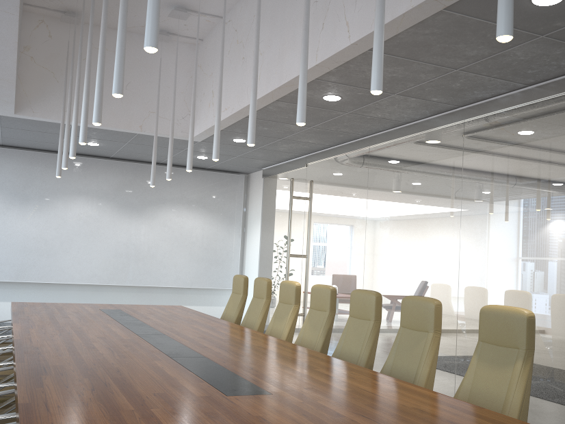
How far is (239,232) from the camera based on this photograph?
13068 mm

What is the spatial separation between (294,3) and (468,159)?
2.60 metres

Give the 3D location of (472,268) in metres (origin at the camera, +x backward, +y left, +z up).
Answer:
(-6.73, -2.09, -0.63)

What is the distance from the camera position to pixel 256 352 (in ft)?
15.6

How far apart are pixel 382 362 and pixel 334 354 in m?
2.81

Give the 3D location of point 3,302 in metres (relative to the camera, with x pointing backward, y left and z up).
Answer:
(-11.25, 5.24, -1.69)

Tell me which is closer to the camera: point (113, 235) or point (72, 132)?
point (72, 132)

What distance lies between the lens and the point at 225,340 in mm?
5361

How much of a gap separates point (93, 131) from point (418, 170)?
512 cm

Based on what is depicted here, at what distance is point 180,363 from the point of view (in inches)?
160

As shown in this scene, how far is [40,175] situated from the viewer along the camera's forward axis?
1146 centimetres

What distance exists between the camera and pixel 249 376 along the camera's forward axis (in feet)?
12.3

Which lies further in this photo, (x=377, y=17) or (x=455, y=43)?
(x=455, y=43)

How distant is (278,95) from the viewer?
6910 millimetres

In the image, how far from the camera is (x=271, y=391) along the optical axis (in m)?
3.35

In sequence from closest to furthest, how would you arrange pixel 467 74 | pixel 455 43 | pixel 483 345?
pixel 483 345 → pixel 455 43 → pixel 467 74

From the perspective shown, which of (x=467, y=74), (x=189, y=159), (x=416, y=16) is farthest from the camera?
(x=189, y=159)

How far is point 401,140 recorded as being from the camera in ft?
26.8

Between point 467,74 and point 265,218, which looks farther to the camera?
point 265,218

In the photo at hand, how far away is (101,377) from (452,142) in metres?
5.15

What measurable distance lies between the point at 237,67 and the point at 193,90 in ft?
2.82

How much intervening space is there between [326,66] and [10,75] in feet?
11.5

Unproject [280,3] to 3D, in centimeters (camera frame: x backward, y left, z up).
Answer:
(-670, 2, 228)
